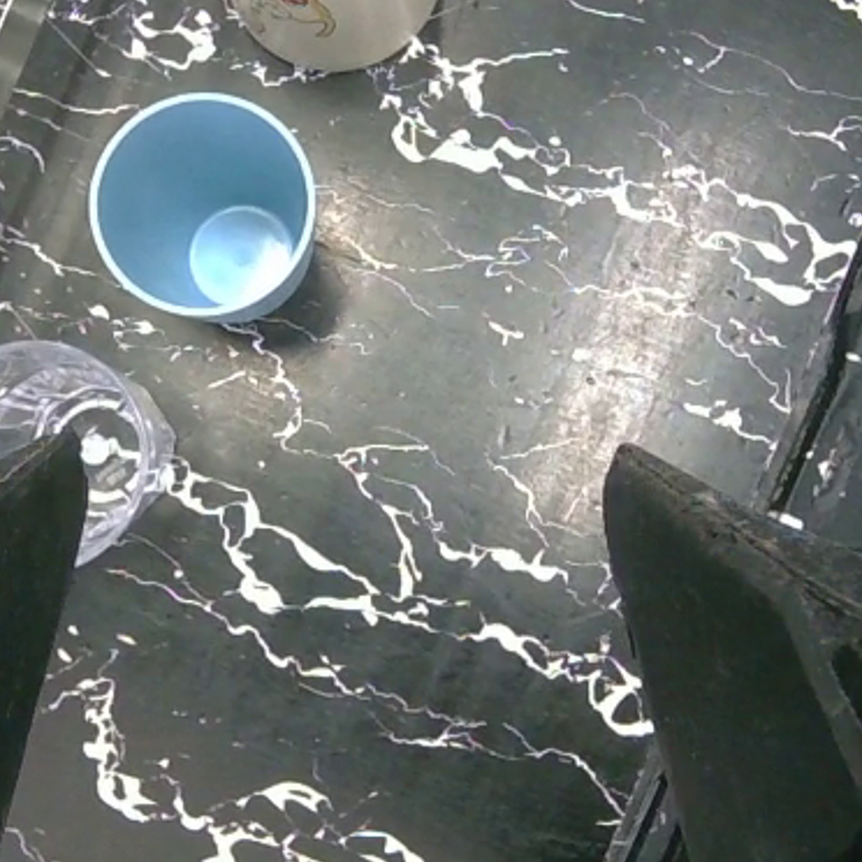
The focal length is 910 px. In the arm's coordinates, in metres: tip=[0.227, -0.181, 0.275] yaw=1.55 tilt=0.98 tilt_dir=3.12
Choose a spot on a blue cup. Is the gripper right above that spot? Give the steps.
Blue cup: pixel (205, 181)
Spot straight below the gripper: (342, 453)
Gap right in the image ~ -0.058 m
Gap up in the image ~ 0.114 m
Image right, in the arm's axes = (cos(yaw), sin(yaw)) = (cos(1.55), sin(1.55)) = (0.021, 1.000)
Image up, in the arm's axes = (-sin(yaw), cos(yaw)) = (-1.000, 0.021)
Move = gap right * image right + gap up * image up = -0.058 * (0.021, 1.000) + 0.114 * (-1.000, 0.021) = (-0.115, -0.056) m
New position = tip + move = (0.227, -0.181) + (-0.115, -0.056) = (0.112, -0.237) m
Length of the move = sqrt((-0.115)**2 + (-0.056)**2) = 0.128 m
Lined up (within 0.02 m)? 0.128 >= 0.02, so no
